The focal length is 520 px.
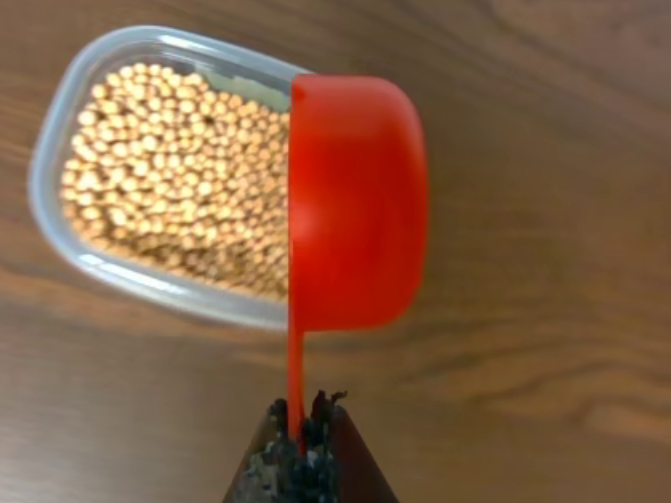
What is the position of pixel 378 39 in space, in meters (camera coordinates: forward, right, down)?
(0.353, 0.028, -0.142)

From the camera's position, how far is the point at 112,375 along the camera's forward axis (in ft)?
0.86

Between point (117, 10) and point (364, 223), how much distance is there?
10.85 inches

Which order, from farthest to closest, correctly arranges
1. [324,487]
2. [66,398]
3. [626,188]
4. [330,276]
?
[626,188]
[66,398]
[330,276]
[324,487]

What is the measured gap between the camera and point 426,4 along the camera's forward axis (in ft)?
1.22

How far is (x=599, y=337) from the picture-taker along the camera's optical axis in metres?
0.36

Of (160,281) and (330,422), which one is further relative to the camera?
(160,281)

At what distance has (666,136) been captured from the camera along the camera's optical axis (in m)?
0.42

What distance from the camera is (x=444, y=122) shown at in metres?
0.36

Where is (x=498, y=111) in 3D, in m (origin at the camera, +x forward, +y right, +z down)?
(0.373, 0.112, -0.097)

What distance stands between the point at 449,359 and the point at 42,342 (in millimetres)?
231

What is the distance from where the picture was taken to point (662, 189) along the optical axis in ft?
1.33

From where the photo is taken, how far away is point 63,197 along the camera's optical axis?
0.21m

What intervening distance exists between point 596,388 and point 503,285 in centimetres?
9.2

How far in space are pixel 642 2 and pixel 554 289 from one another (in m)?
0.26

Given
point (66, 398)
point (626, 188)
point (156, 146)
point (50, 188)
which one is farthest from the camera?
point (626, 188)

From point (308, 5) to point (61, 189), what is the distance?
21.2 centimetres

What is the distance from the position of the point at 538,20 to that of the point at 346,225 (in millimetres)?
369

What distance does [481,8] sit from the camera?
386 millimetres

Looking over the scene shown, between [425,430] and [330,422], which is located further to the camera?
[425,430]

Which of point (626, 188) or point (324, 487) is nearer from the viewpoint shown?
point (324, 487)

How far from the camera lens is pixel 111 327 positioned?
26.6 centimetres

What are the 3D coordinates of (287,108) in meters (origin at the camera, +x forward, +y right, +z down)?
(0.258, -0.024, -0.071)
